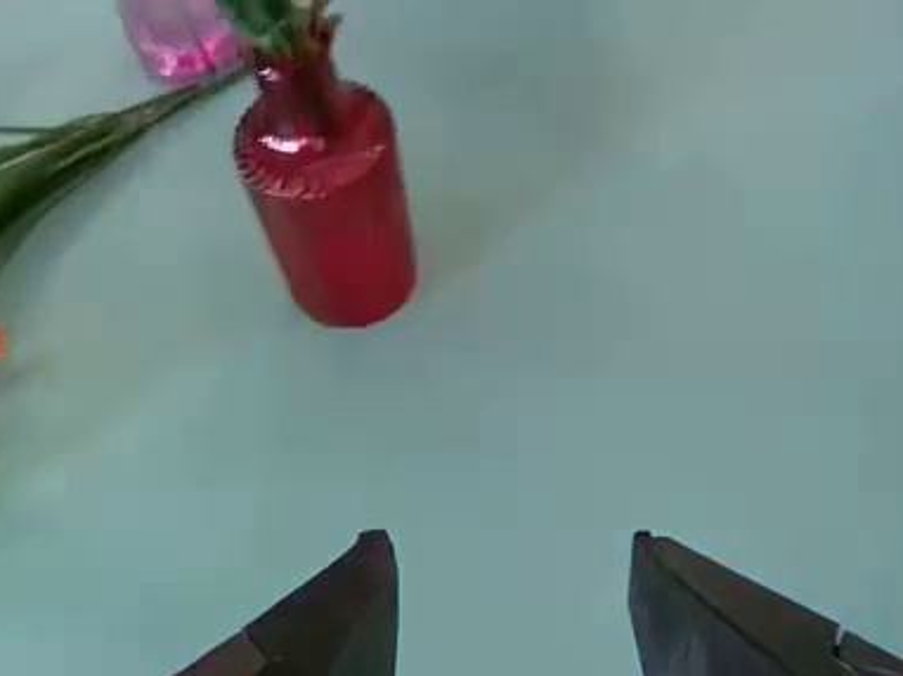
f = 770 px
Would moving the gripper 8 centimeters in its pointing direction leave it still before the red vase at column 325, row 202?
yep

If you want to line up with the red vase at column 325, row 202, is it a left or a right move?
left

